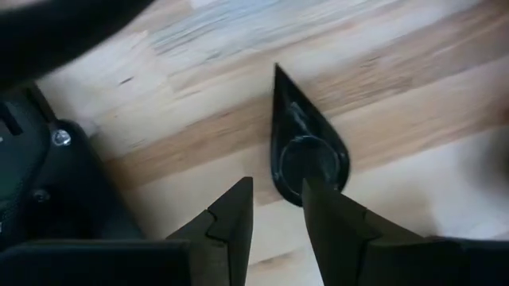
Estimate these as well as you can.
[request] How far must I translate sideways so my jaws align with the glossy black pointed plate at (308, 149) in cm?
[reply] Right 2.1 cm
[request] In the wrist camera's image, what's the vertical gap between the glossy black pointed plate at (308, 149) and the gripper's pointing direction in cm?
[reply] Up 0.1 cm
